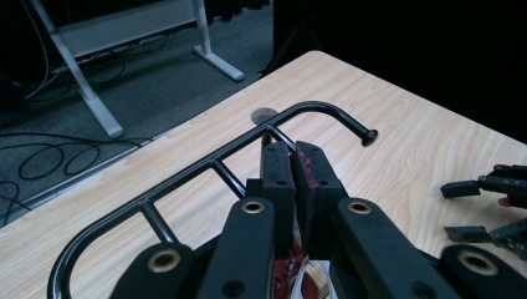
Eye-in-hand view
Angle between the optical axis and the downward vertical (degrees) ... 41
